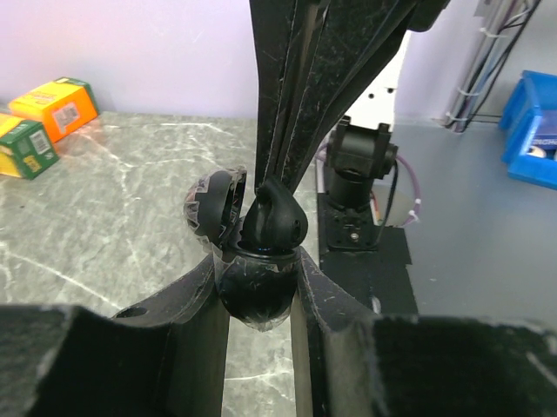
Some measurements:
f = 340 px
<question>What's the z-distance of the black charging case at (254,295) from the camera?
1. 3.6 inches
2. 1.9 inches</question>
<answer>1</answer>
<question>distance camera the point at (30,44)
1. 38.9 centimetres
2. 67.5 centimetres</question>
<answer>2</answer>
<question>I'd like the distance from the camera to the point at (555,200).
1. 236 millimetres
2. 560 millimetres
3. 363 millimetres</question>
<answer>2</answer>
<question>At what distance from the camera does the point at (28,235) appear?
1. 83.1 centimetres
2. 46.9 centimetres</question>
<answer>2</answer>
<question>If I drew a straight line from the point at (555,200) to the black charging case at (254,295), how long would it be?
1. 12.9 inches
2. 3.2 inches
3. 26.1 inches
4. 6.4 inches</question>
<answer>3</answer>
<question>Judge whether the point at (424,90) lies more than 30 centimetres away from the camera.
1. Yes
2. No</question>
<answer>1</answer>
